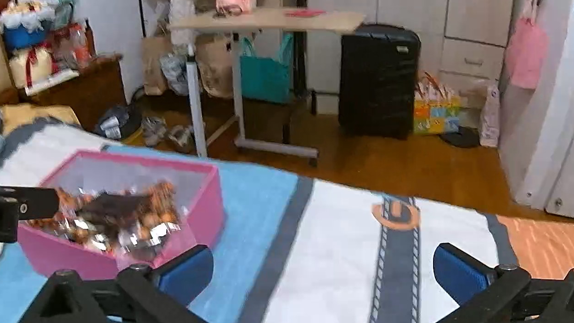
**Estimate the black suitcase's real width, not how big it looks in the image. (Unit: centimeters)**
35.0 cm

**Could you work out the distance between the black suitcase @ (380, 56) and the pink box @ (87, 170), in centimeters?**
128.9 cm

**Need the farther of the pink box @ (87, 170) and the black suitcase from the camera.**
the black suitcase

